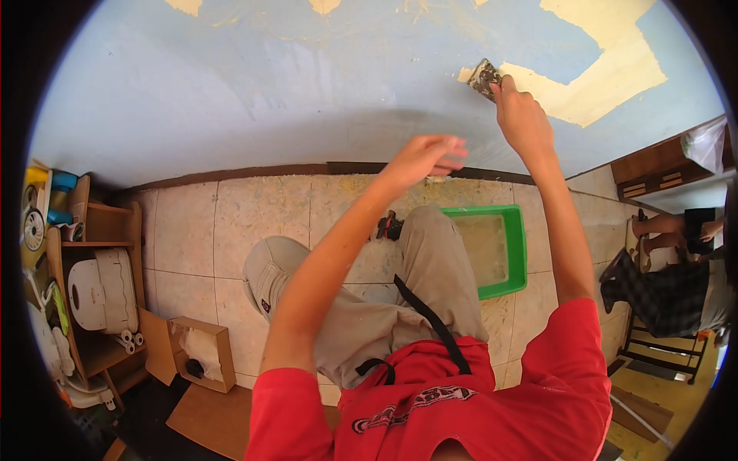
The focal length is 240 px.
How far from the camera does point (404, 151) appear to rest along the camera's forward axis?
0.333 m

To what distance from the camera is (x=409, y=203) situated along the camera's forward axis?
2.720 ft

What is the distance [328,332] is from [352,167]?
0.538m

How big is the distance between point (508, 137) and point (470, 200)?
0.598 meters

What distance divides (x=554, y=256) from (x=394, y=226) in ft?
1.706

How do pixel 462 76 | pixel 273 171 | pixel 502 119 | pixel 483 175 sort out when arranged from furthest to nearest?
pixel 483 175 > pixel 273 171 > pixel 462 76 > pixel 502 119

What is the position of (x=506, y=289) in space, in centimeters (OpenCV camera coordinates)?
(43.9, 20.4, 73.8)

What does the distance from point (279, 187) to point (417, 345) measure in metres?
0.685

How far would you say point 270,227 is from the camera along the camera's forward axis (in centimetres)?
76.2

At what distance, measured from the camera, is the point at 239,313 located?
2.409 feet

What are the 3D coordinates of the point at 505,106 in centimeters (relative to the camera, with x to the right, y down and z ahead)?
(17.2, -17.6, 26.4)

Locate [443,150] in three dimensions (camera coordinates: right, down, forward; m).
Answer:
(0.090, -0.122, 0.329)

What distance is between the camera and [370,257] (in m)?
0.791

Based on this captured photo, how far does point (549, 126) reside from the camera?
258 millimetres

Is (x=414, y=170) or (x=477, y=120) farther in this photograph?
(x=477, y=120)

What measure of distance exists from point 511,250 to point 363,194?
27.82 inches

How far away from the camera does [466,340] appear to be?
1.410 feet

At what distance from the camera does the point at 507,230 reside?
2.674ft

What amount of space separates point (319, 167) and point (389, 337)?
0.560 meters

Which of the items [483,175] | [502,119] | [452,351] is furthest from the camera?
[483,175]

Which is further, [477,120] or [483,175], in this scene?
[483,175]

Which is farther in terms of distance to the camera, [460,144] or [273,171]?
[273,171]

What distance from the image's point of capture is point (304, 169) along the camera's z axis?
74.5 cm
